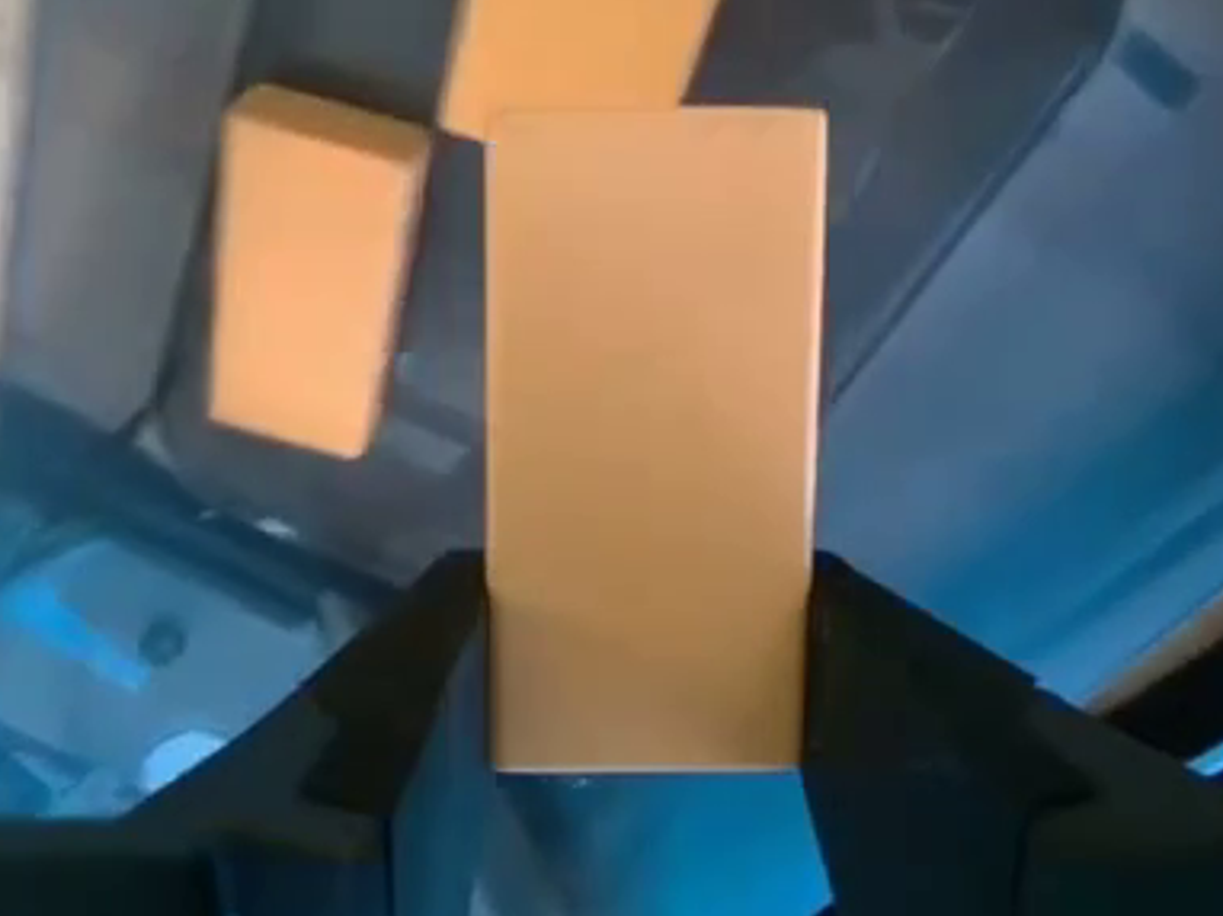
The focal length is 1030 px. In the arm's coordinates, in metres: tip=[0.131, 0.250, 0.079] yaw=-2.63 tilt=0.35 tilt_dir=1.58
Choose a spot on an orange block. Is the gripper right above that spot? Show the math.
Orange block: pixel (324, 161)
Spot straight below the gripper: (644, 591)
Gap right in the picture ~ -0.061 m
Gap up in the picture ~ 0.009 m
Picture right, in the arm's axes = (cos(yaw), sin(yaw)) = (cos(-2.63), sin(-2.63)) = (-0.872, -0.490)
Picture up, in the arm's axes = (-sin(yaw), cos(yaw)) = (0.490, -0.872)
Move = gap right * picture right + gap up * picture up = -0.061 * (-0.872, -0.490) + 0.009 * (0.490, -0.872) = (0.058, 0.022) m
Target = tip + move = (0.131, 0.250) + (0.058, 0.022) = (0.189, 0.272) m
Distance to move = sqrt(0.058**2 + 0.022**2) = 0.062 m
Lined up (within 0.02 m)? 0.062 >= 0.02, so no
